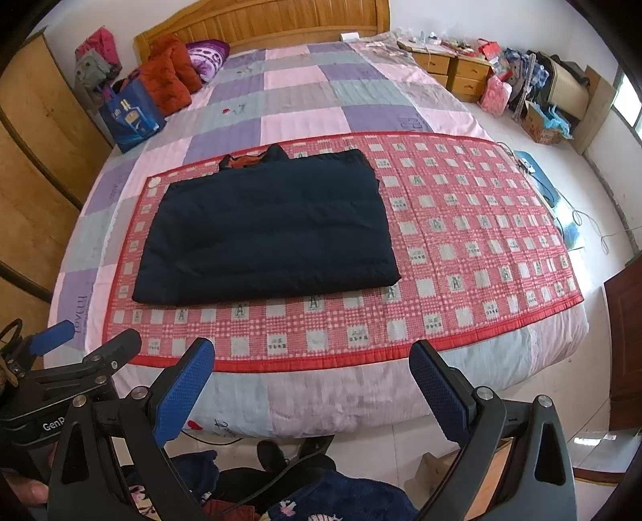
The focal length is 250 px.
(1) How far into the scene is point column 248, row 380, counting from the camera? (Unit: mm)
Solution: 439
(2) Between point column 342, row 120 and point column 248, row 380, what's the distance? (Unit: mm)
Solution: 867
(3) How much is the distance from point column 186, row 149 to point column 441, row 110? (Unit: mm)
Solution: 1101
(4) Give me the depth of point column 241, row 383. (Unit: mm)
Solution: 437
(5) Figure out whether point column 294, row 231 or point column 186, row 149 is nearer the camera.
Solution: point column 294, row 231
(6) Has point column 342, row 120 got more than 300 mm of space between it and the camera? Yes or no?
Solution: Yes
(7) Between point column 397, row 364 and point column 441, row 110, what's closest to the camera?
Solution: point column 397, row 364
(8) From point column 241, row 383, how far is point column 397, row 364? (Unit: mm)
Solution: 308
